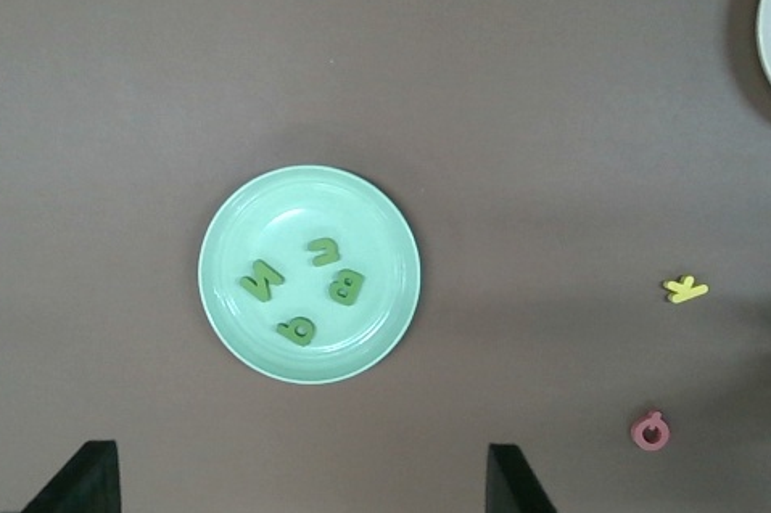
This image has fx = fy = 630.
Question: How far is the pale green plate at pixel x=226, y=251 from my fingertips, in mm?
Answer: ~424 millimetres

